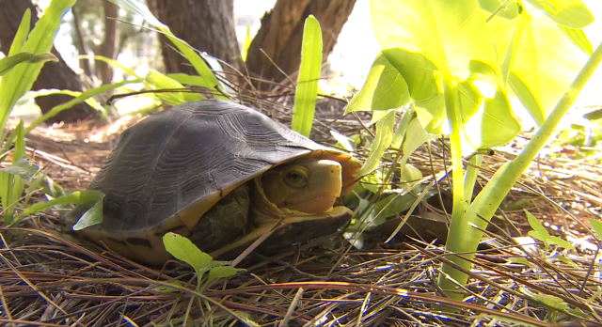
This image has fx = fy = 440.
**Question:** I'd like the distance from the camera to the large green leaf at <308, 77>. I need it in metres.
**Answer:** 0.262 m.

